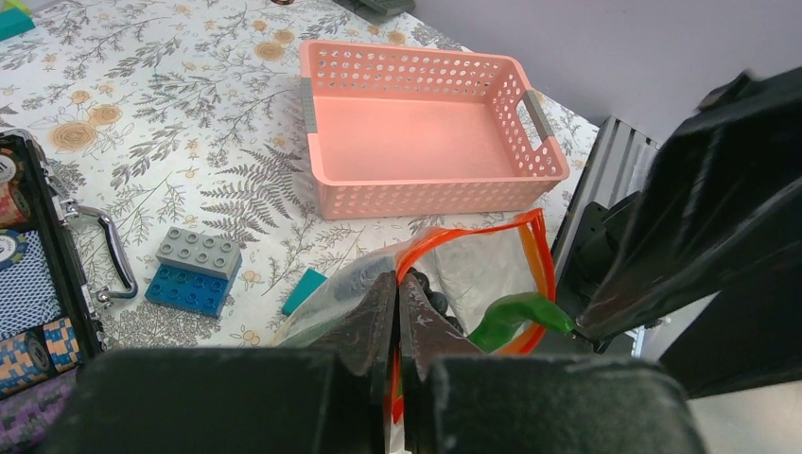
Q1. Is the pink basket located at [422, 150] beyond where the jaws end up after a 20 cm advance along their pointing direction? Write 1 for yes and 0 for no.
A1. 1

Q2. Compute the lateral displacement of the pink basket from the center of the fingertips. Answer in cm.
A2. 2.7 to the right

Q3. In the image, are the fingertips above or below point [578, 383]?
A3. above

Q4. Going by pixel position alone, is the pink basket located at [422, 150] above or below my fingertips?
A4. above

